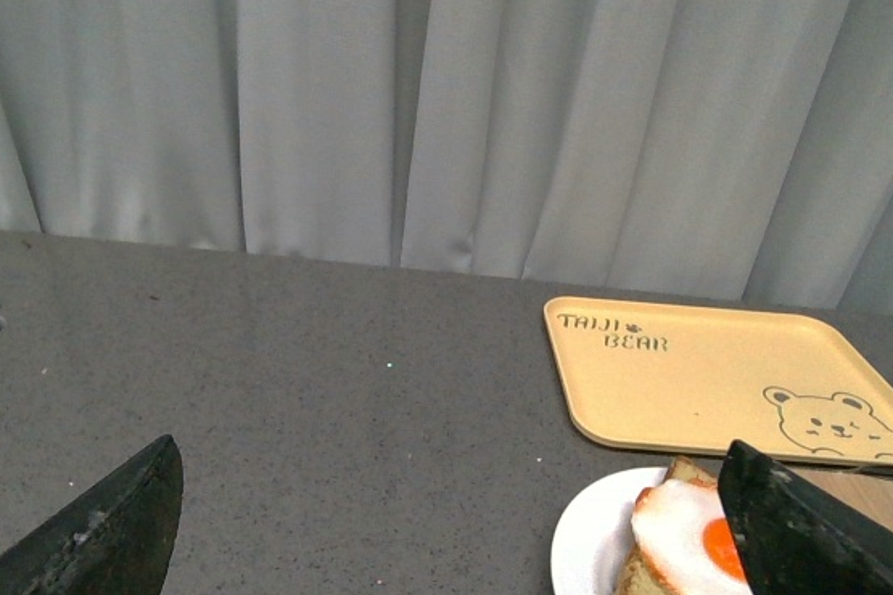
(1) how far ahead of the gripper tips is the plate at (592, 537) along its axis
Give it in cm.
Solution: 20.7 centimeters
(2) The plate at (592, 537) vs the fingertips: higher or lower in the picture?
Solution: lower
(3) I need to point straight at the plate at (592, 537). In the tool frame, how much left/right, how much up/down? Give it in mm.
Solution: 119 millimeters to the right, then 240 millimeters down
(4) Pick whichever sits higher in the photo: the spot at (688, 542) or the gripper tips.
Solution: the gripper tips
